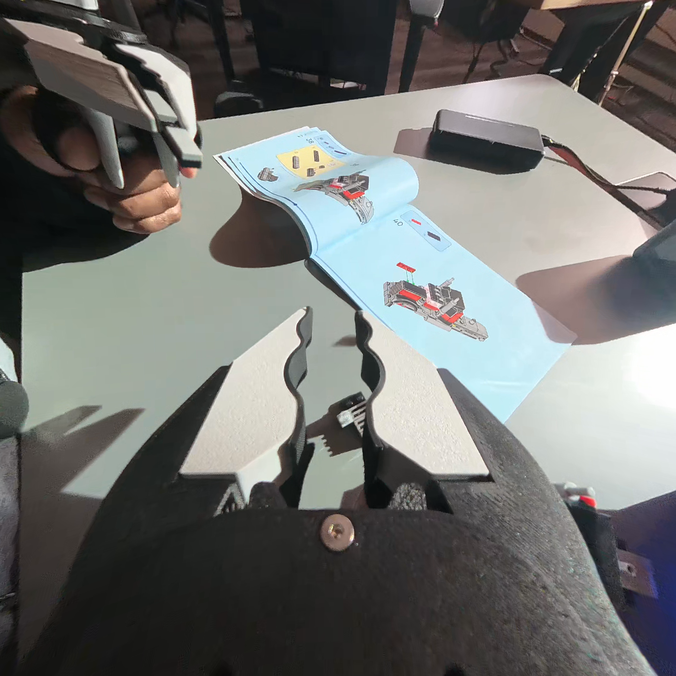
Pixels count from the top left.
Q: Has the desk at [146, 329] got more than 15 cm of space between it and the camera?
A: yes
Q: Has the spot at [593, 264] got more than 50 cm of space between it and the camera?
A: no
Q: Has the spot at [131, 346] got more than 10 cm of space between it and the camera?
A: yes
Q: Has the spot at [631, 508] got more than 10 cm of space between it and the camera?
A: yes
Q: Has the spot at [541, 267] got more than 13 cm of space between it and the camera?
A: yes
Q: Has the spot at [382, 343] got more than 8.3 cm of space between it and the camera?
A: yes
